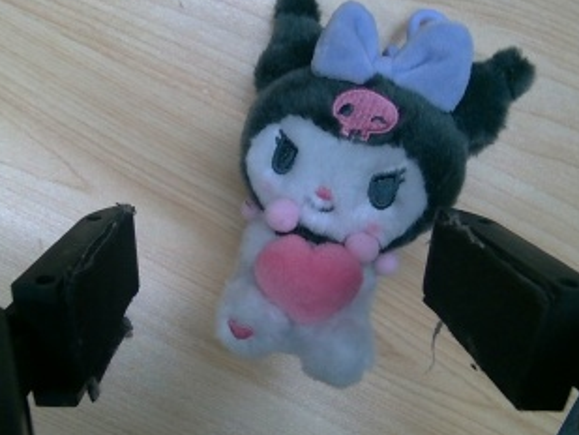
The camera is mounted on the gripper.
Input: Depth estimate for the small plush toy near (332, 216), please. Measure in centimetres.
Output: 12.2 cm or so.
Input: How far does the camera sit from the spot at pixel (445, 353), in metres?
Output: I'd say 0.181 m.
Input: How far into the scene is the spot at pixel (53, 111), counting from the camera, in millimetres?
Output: Its depth is about 148 mm.
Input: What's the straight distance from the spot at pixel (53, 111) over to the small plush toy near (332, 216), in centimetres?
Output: ~11.5 cm
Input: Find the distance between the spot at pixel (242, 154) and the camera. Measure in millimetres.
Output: Its depth is about 131 mm.
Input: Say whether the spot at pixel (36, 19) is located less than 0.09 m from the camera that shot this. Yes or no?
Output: No
